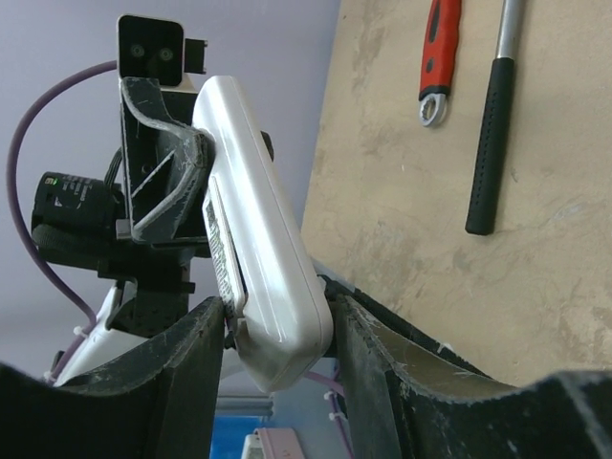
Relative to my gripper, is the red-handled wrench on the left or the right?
right

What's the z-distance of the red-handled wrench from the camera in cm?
36.2

